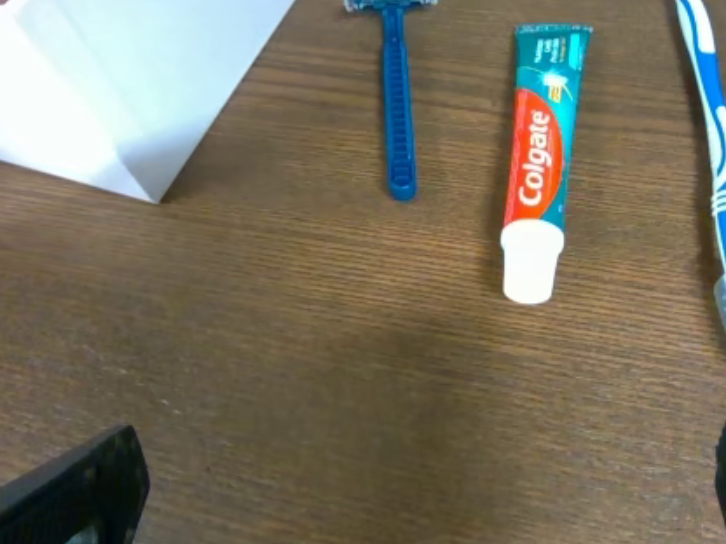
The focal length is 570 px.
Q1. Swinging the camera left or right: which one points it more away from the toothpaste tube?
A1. Left

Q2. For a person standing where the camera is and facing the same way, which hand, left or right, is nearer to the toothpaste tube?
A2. Right

